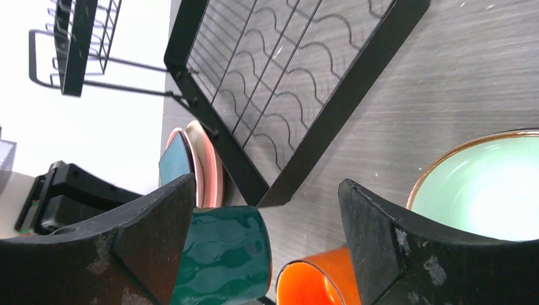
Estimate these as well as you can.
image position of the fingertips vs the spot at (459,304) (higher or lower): higher
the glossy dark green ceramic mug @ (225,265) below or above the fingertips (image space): below
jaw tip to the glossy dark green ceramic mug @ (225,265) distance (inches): 3.8
